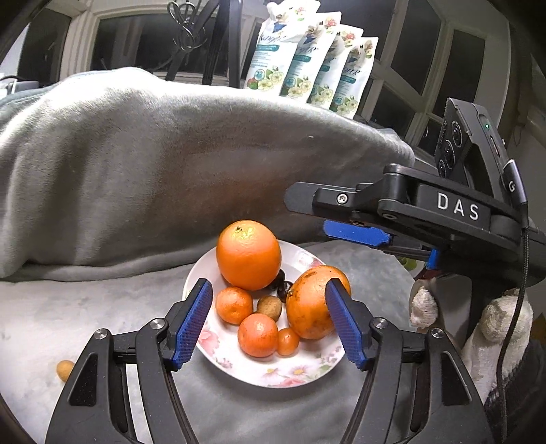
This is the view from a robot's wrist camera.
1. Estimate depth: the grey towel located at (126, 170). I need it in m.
0.140 metres or so.
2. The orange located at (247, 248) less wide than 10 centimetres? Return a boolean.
true
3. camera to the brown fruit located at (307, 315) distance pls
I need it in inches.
The camera is 6.4 inches from the brown fruit located at (307, 315).
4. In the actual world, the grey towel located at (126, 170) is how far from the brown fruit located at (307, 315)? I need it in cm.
About 19.5 centimetres apart.
